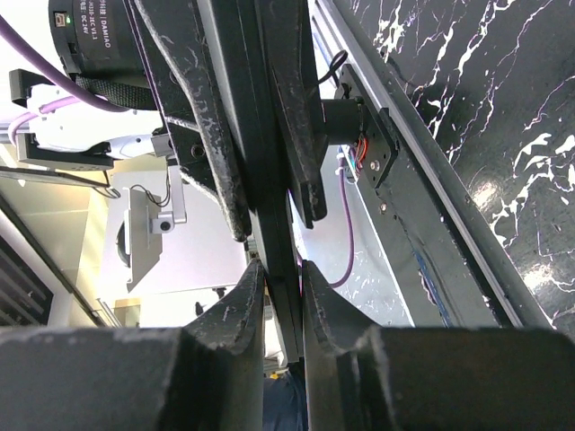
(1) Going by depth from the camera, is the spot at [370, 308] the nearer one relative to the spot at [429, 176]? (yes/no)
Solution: no
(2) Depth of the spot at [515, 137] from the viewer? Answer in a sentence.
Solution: Its depth is about 0.261 metres.
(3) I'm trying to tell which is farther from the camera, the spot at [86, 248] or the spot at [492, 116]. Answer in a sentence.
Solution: The spot at [86, 248] lies farther out.
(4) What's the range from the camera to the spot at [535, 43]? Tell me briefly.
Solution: Estimated at 0.239 metres.
